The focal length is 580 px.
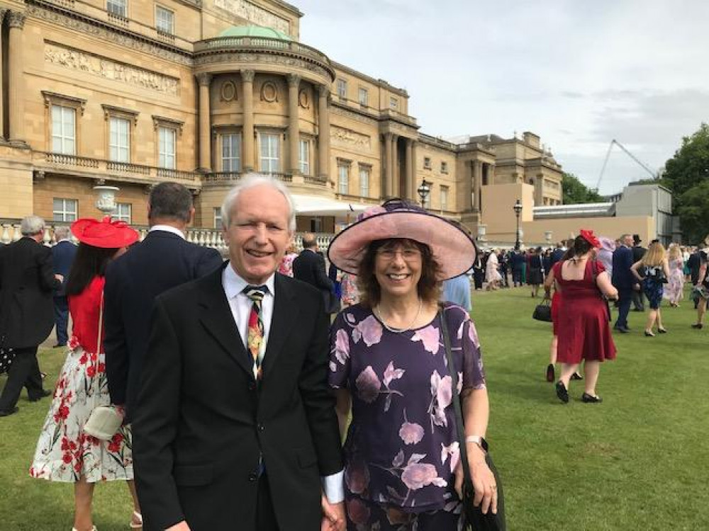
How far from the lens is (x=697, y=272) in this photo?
2023 cm

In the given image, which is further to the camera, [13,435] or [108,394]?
[13,435]

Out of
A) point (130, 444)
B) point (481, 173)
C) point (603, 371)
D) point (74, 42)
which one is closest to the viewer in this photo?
point (130, 444)

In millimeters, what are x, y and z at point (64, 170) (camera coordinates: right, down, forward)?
(-12995, -4247, 26172)

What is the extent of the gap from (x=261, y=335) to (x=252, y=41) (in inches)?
1263

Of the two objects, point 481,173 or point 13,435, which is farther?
point 481,173

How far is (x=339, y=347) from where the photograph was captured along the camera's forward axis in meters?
2.51

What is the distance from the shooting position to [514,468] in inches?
203

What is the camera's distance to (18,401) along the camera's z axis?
739 centimetres

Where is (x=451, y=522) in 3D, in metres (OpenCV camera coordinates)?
(0.41, 1.10, 2.49)

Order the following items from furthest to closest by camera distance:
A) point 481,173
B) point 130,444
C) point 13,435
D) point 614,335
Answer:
point 481,173, point 614,335, point 13,435, point 130,444

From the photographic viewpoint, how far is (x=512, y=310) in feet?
58.7

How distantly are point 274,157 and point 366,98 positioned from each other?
1831 cm

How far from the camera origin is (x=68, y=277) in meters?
4.02

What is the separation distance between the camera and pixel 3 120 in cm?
2425

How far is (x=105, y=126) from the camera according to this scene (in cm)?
2836

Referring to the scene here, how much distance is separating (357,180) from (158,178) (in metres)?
18.1

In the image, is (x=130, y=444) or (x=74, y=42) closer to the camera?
(x=130, y=444)

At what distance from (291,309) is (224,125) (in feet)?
105

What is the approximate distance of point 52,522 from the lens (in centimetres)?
423

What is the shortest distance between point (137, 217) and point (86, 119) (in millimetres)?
5233

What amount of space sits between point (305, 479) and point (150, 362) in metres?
0.76

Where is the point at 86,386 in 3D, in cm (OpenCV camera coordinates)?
(-169, 77, 367)
